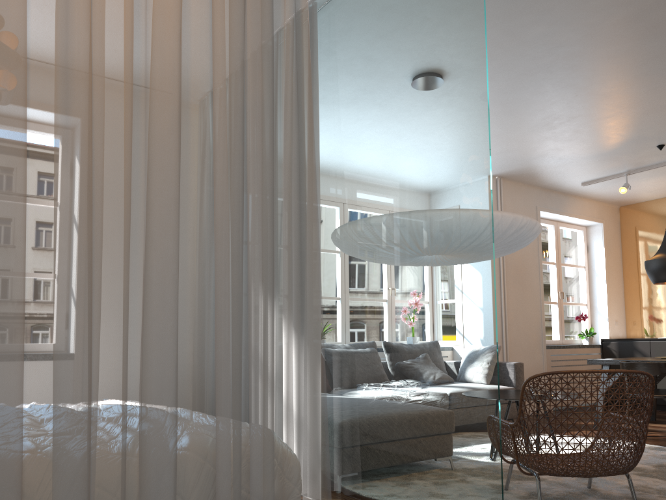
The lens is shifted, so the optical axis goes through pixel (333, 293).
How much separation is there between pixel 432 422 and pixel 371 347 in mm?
520

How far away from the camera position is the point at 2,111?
1256mm

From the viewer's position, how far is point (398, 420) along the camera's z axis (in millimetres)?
2633

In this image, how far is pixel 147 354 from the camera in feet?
4.65

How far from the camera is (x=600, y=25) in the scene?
11.6ft

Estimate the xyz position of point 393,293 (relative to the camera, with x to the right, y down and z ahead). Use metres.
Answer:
(0.29, 0.00, 2.70)

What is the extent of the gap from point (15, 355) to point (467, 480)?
5.63ft

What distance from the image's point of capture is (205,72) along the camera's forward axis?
62.9 inches

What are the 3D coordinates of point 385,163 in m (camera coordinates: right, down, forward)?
(0.25, -0.63, 2.79)

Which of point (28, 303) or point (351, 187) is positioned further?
point (351, 187)

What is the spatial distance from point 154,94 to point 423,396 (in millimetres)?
1646

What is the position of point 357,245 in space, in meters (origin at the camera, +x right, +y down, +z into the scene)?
(0.12, -0.24, 2.94)

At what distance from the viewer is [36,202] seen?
1.32 meters

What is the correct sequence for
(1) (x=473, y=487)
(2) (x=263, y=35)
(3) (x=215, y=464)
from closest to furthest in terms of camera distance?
(3) (x=215, y=464) < (2) (x=263, y=35) < (1) (x=473, y=487)

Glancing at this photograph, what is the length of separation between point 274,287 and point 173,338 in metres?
0.33

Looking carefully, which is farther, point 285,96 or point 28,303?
point 285,96

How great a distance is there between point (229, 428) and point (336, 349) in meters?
1.58

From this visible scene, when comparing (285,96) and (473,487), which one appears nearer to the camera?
(285,96)

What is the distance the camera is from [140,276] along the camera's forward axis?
149 cm

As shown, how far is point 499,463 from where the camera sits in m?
2.16

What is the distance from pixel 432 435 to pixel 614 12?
2753mm

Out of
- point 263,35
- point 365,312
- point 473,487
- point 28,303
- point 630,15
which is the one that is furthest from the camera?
point 630,15

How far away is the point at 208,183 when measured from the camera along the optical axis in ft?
5.18
